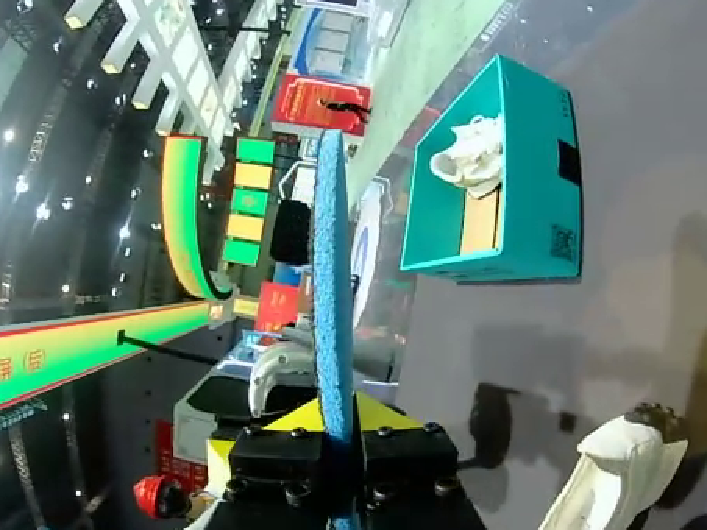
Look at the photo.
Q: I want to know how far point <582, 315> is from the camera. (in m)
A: 0.34m.
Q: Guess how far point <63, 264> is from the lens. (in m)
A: 4.54m, roughly.
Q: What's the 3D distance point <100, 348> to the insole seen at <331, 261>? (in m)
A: I get 7.71m.
